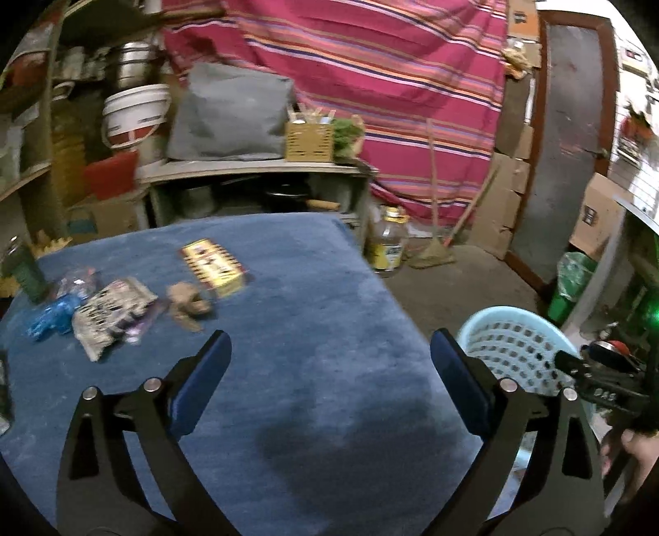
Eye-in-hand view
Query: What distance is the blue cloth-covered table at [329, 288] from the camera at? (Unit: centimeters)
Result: about 32.1 centimetres
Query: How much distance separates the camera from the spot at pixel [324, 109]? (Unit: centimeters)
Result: about 99.6 centimetres
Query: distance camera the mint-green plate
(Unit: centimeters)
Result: mint-green plate not visible
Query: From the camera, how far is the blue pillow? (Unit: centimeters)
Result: not visible
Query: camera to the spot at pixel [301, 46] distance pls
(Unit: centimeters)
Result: about 79.1 centimetres
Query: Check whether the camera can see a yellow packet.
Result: yes
